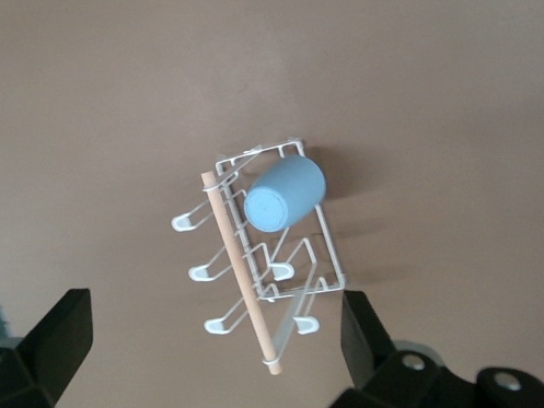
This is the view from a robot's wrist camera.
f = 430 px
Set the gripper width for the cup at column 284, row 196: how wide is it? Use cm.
6.8 cm

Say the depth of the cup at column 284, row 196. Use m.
0.454 m

